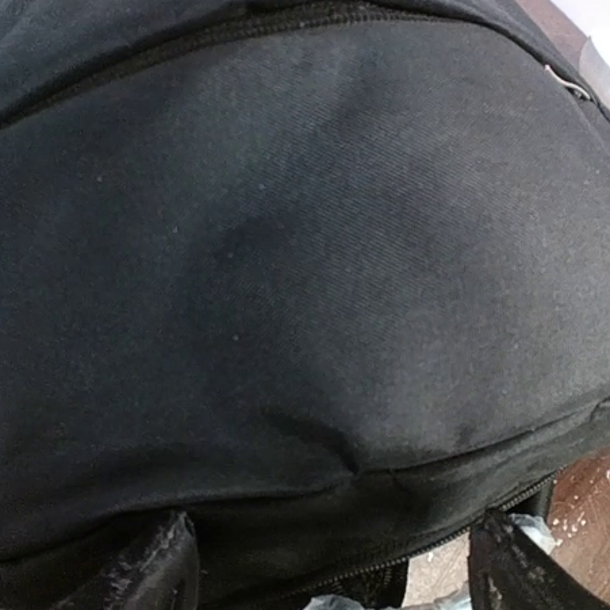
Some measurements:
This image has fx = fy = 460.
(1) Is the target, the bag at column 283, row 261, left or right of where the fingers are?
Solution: Left for the bag at column 283, row 261.
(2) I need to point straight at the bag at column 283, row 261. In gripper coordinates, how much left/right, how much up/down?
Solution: It's 0.4 inches to the left and 2.2 inches up.
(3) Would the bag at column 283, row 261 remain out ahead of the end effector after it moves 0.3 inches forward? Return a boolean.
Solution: True
